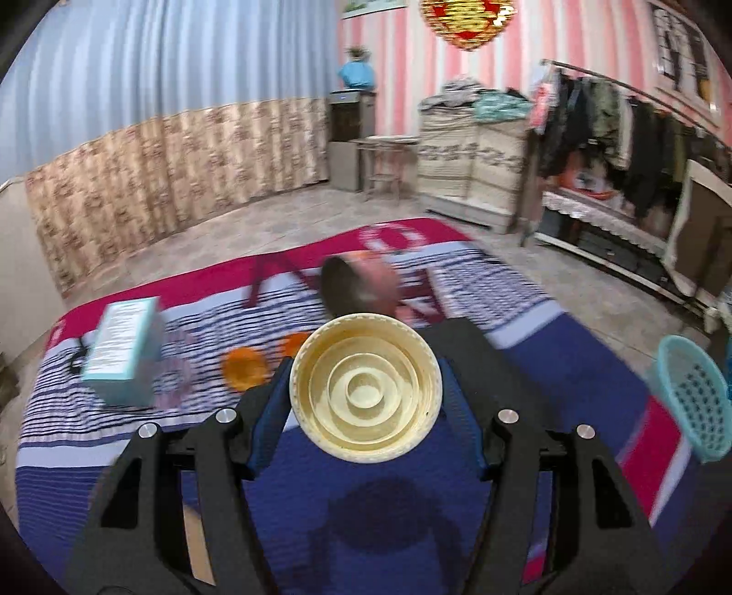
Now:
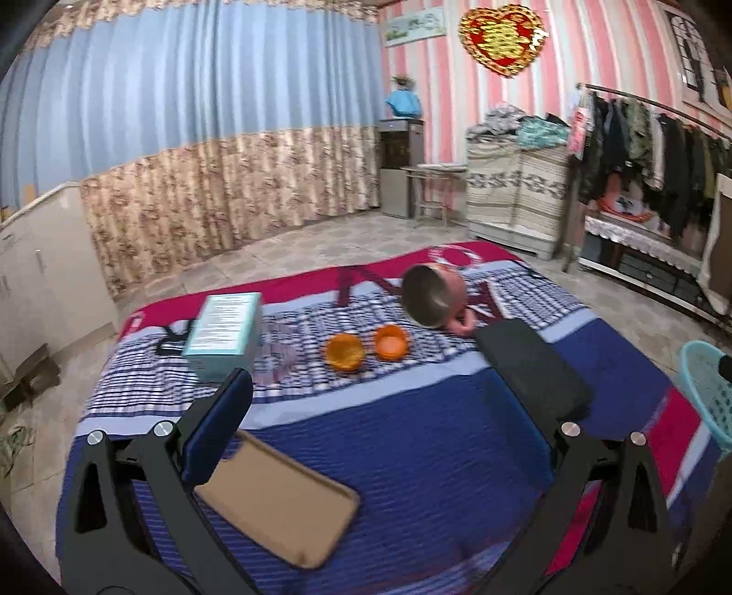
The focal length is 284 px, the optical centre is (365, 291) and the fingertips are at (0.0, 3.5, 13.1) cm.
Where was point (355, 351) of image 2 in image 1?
[255, 368]
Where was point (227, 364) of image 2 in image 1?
[117, 389]
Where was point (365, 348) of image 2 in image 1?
[269, 363]
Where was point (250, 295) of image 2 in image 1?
[147, 301]
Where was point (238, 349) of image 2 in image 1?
[126, 373]
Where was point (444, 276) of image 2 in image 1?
[365, 270]
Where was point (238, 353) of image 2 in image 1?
[126, 377]
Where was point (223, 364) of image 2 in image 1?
[114, 390]
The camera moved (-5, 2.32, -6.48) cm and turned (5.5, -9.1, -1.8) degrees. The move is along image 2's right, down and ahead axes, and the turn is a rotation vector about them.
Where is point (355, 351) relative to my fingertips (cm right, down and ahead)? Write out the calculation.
In image 1: (255, 368)
Lens distortion: too large to triangulate
Estimated depth ≈ 29.1 cm
Right of the camera = (x − centre x) × depth ÷ focal length = (355 − 365) × 29.1 ÷ 284 = -1.0 cm
Down from the camera = (y − centre y) × depth ÷ focal length = (351 − 291) × 29.1 ÷ 284 = 6.1 cm
From the fingertips = (right, down, depth) − fingertips = (-1.0, 6.1, 29.1) − (0.0, 3.5, 13.1) = (-1.0, 2.6, 16.0) cm
Between the fingers? no
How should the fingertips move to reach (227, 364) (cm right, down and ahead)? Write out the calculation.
In image 1: (117, 389)
Lens distortion: too large to triangulate
Estimated depth ≈ 25.5 cm
Right of the camera ≈ -14.0 cm
Down from the camera ≈ 7.3 cm
From the fingertips = (right, down, depth) − fingertips = (-14.0, 7.3, 25.5) − (0.0, 3.5, 13.1) = (-14.0, 3.8, 12.4) cm
Between the fingers? no
